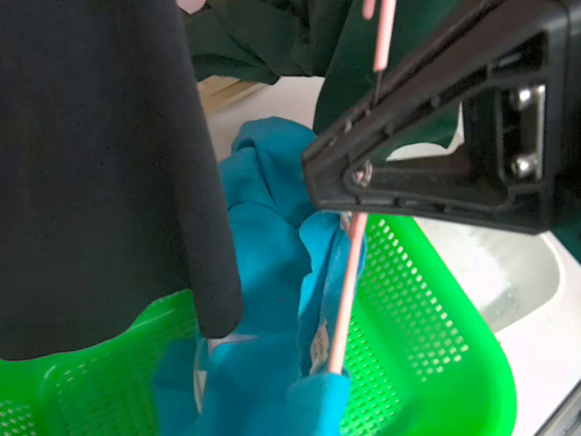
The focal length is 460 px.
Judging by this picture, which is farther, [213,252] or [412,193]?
[213,252]

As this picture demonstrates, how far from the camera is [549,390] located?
452 mm

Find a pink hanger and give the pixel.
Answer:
(347, 291)

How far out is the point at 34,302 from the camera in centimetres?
18.6

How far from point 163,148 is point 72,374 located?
299 mm

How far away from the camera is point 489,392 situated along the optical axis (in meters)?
0.34

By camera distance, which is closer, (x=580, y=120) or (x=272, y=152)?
(x=580, y=120)

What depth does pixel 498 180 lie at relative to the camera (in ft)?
0.51

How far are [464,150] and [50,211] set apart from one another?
148 millimetres

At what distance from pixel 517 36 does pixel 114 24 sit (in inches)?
4.17

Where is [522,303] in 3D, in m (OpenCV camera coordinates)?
(0.238, 0.085, 0.477)

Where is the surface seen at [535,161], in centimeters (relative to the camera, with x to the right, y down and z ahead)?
(7.4, -1.5, 14.7)

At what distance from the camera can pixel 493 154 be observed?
0.15 meters

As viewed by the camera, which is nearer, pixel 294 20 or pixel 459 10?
pixel 459 10

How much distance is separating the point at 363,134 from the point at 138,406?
31.4 centimetres

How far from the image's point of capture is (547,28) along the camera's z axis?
12.9 cm

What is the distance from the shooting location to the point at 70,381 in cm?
36.5

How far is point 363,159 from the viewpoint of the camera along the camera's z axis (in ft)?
0.51
